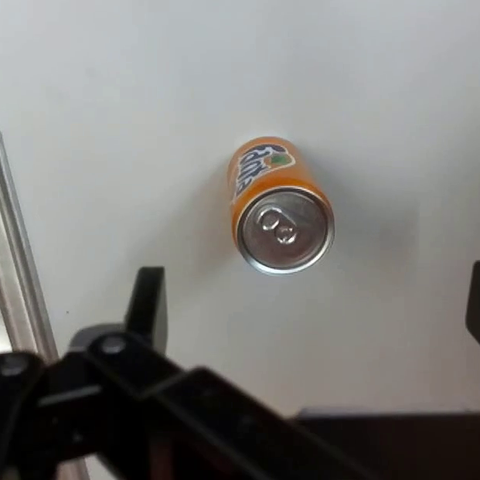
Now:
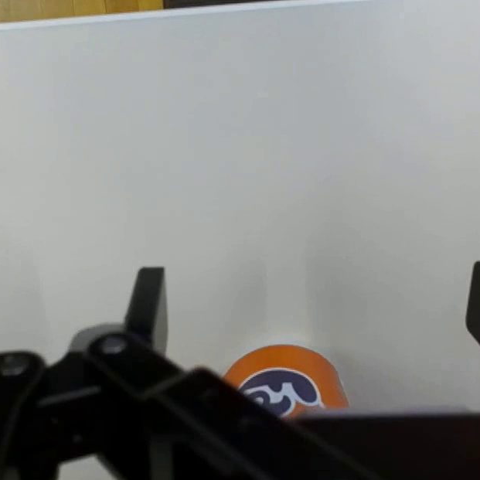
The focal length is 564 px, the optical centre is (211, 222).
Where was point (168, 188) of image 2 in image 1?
[192, 26]
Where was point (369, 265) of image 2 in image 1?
[322, 74]
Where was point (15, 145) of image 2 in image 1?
[96, 1]
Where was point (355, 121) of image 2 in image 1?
out of view
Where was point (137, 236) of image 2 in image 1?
[174, 60]
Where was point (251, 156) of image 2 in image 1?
[244, 2]
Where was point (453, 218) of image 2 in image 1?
[374, 39]
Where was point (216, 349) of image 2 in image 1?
[227, 138]
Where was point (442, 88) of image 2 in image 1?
out of view
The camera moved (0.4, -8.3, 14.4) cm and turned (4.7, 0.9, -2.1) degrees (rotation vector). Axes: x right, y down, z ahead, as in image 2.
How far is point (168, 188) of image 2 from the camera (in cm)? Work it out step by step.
In image 1: (192, 26)
Lens distortion: small
Without the rotation = (192, 26) rotated by (-4.7, -0.9, 2.1) degrees = (190, 76)
Disparity in y = 76 - 188 = -112 px
Pixels from centre = 76 - 222 = -146 px
Depth = (focal length * move down - pixels from centre * move ahead) / disparity = (564 * (-8.3) - (-146) * 14.4) / (-112) = (-4681.2 - (-2102.4)) / (-112) = -2578.8 / (-112) = 23.0 cm
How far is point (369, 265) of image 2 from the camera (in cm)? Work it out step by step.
In image 1: (322, 74)
Lens distortion: small
Without the rotation = (322, 74) rotated by (-4.7, -0.9, 2.1) degrees = (315, 127)
Disparity in y = 127 - 265 = -138 px
Pixels from centre = 127 - 222 = -95 px
Depth = (focal length * move down - pixels from centre * move ahead) / disparity = (564 * (-8.3) - (-95) * 14.4) / (-138) = (-4681.2 - (-1368)) / (-138) = -3313.2 / (-138) = 24.0 cm
